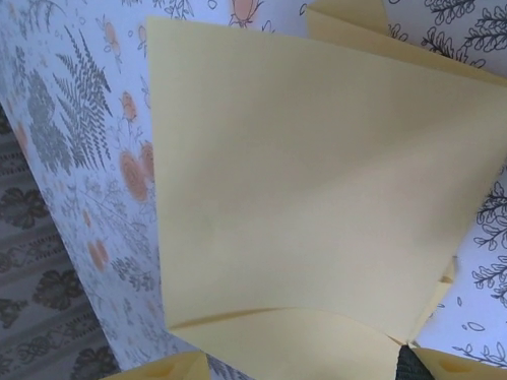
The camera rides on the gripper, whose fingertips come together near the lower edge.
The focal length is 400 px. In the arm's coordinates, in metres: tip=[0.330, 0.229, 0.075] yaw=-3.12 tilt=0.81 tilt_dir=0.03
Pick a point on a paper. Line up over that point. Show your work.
Paper: at (370, 202)
Spot straight below the gripper: (433, 268)
Offset right in the image ≈ -0.022 m
Offset up in the image ≈ 0.019 m
Image right, in the arm's axes = (cos(yaw), sin(yaw)) = (cos(-3.12), sin(-3.12)) = (-1.000, -0.022)
Image up, in the arm's axes = (-sin(yaw), cos(yaw)) = (0.022, -1.000)
Move = offset right × image right + offset up × image up = -0.022 × (-1.000, -0.022) + 0.019 × (0.022, -1.000) = (0.022, -0.019) m
New position = tip + move = (0.330, 0.229) + (0.022, -0.019) = (0.352, 0.210) m
Length of the move = √(0.022² + (-0.019)²) = 0.029 m
Lined up to begin with (within 0.02 m)? 0.029 ≥ 0.02, so no
